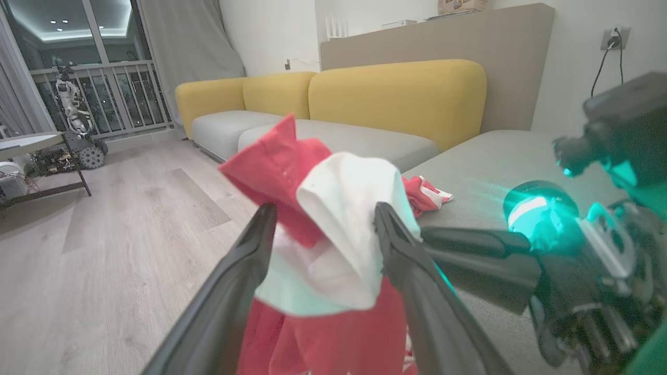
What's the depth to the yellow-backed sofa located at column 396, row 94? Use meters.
1.363

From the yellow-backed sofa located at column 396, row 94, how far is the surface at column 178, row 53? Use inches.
119.4

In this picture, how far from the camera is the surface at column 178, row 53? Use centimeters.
309.4

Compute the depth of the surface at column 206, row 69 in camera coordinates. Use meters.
3.279

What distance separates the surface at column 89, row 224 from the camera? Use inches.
55.0

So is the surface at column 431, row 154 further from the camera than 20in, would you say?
yes

